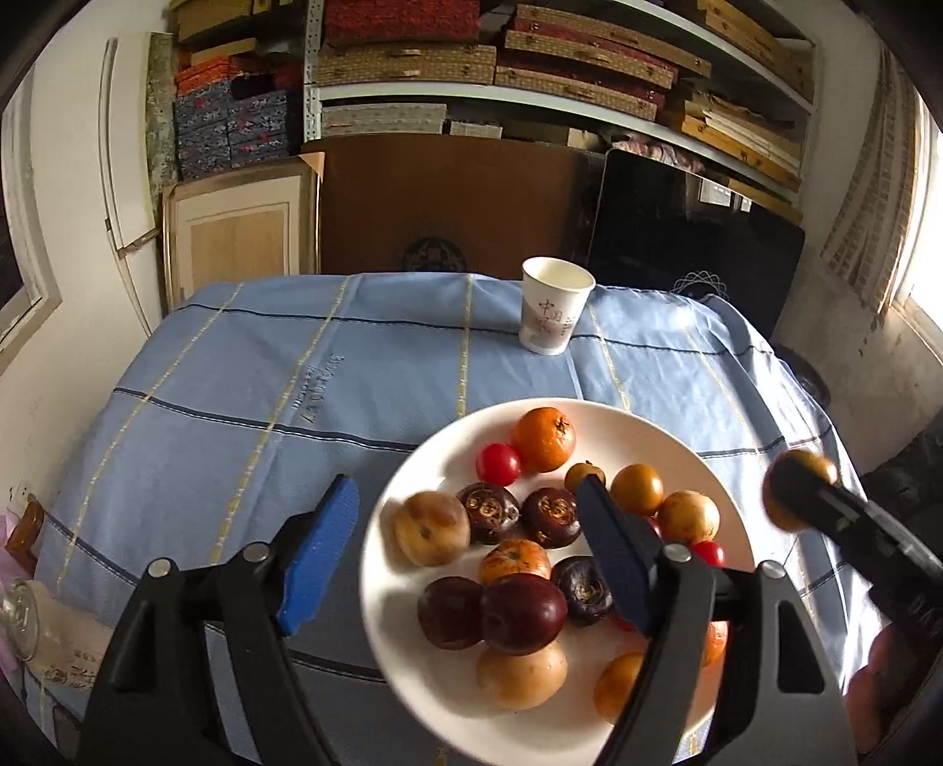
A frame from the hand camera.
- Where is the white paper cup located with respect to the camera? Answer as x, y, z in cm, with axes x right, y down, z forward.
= 8.2, -7.6, 32.7
